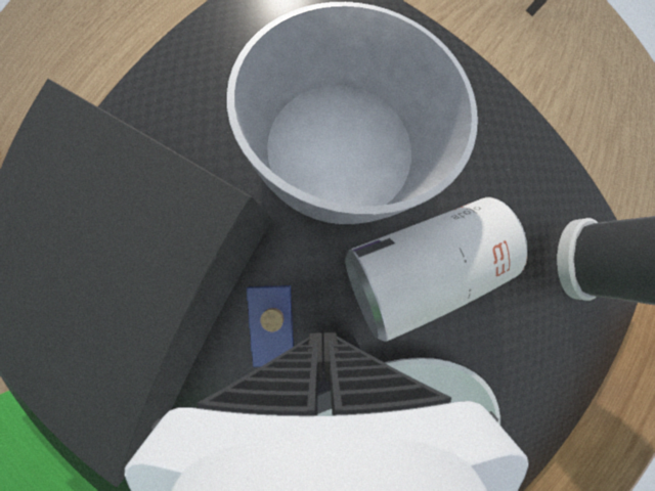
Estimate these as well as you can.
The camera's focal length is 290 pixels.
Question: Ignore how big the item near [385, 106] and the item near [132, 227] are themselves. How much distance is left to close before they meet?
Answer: About 11 millimetres

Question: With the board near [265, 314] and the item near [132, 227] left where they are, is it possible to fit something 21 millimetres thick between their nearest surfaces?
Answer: No

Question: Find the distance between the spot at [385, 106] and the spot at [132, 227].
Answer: About 213 millimetres

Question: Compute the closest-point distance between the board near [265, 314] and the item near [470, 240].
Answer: About 44 millimetres

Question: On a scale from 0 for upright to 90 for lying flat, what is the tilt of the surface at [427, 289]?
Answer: About 82°

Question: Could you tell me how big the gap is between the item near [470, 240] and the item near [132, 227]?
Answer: About 60 millimetres

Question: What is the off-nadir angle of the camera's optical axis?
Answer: About 4°

